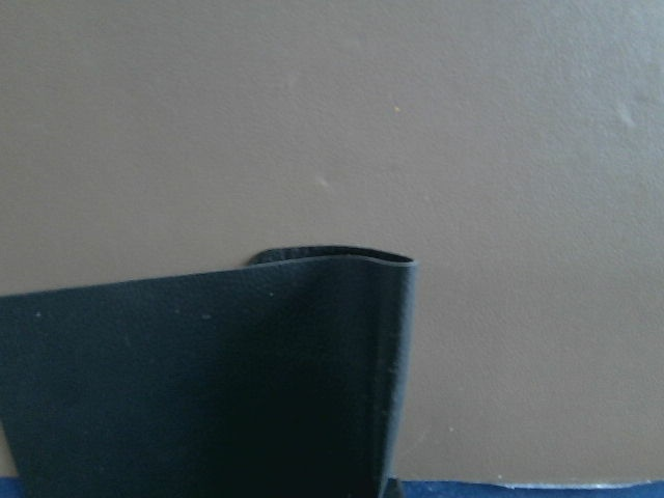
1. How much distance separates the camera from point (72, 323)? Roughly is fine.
~15 cm
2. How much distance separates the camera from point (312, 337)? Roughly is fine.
~15 cm
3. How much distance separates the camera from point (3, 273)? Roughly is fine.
~15 cm
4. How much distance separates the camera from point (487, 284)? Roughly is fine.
~15 cm
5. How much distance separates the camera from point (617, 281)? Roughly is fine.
~15 cm
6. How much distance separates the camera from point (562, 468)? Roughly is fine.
~17 cm
